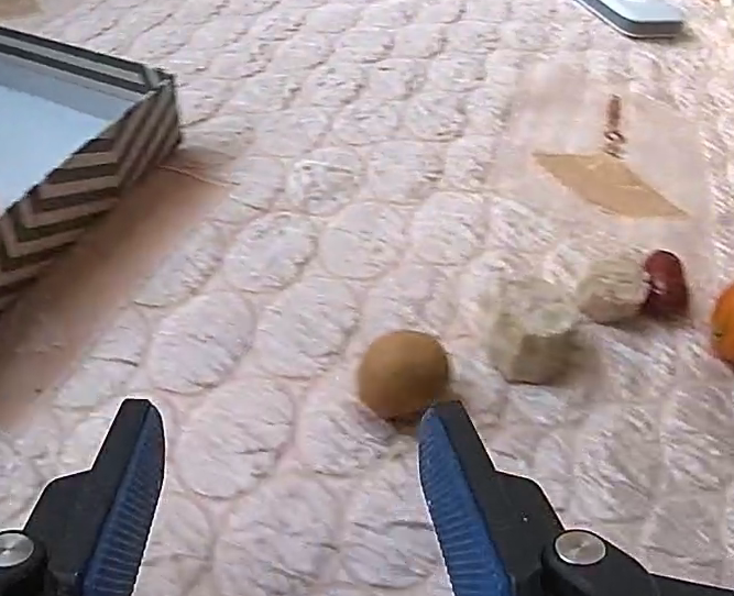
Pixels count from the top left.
1. Estimate how far from the lens the surface at <258, 105> is. (in cm) Leave out the unit.
30.8
2. The surface at <281, 457> — depth in cm? Leave out the unit.
19.3
3. Would you say the surface at <153, 41> sits under 50 cm away from the camera? Return a boolean.
True
4. Between the surface at <281, 457> and the surface at <153, 41>, what's the distance in cm? Leave out the unit.
26.2
5. Estimate the camera's range to the surface at <353, 522>. (in cm) Leave out the unit.
18.1
6. What is the distance between the surface at <75, 326> and the surface at <129, 371>, measured point to point in cm? Leave out the unit.
2.8
